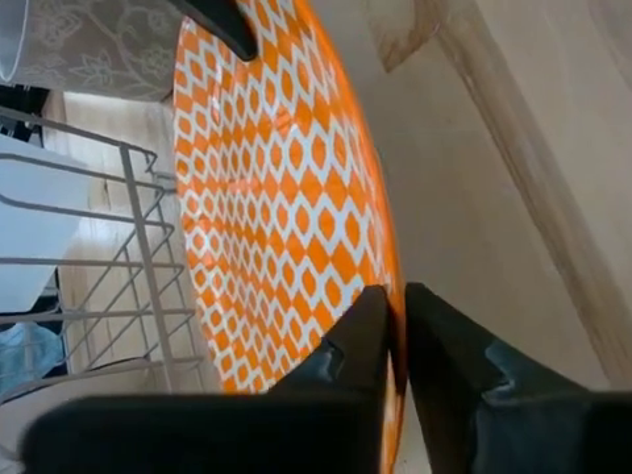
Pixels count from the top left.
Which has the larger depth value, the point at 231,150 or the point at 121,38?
the point at 121,38
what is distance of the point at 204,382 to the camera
27.0 centimeters
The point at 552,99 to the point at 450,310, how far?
9.0 centimeters
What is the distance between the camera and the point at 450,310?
8.5 centimeters
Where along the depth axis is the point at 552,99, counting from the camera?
13.2 centimeters
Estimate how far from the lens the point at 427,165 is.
16.5 centimeters
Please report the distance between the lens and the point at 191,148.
22.8 centimeters
